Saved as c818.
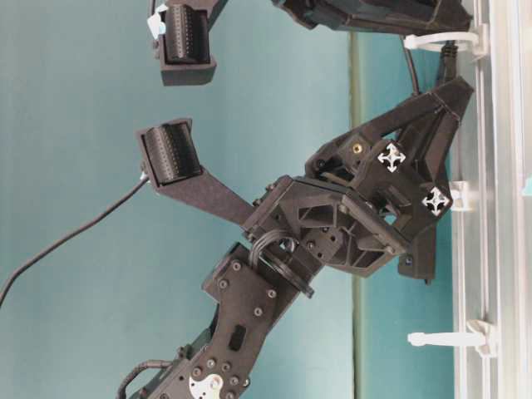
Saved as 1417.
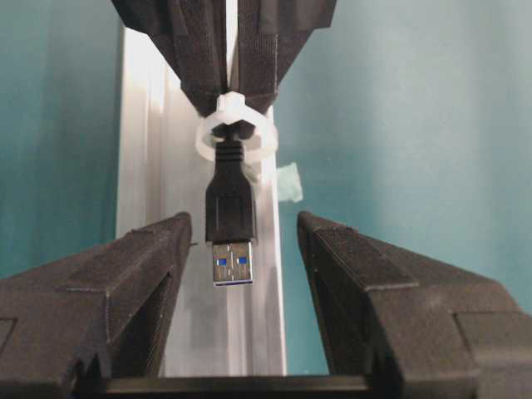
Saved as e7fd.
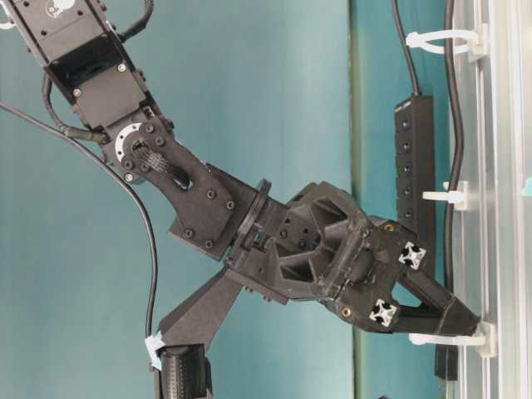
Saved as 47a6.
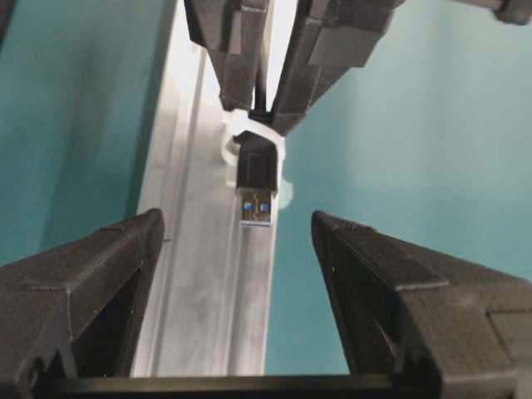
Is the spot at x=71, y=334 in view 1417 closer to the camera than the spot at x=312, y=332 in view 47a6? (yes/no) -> Yes.
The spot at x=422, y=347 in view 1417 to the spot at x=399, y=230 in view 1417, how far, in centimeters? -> 14.6 centimeters.
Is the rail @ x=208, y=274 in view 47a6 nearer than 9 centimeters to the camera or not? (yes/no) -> No.
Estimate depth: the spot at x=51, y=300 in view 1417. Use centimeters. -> 8.4 centimeters.
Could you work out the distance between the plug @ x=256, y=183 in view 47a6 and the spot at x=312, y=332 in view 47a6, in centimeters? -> 8.2 centimeters.
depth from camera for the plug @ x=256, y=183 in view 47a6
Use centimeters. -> 19.9 centimeters.
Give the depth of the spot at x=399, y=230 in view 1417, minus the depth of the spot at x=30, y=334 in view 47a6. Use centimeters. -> 13.9 centimeters.
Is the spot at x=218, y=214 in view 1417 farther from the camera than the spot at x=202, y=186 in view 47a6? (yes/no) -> No.
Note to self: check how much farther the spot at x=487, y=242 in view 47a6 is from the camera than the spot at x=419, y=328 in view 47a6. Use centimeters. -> 18.9 centimeters.
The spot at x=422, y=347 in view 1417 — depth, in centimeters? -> 7.3 centimeters.
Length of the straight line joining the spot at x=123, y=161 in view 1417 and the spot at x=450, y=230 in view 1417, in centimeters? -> 13.4 centimeters.
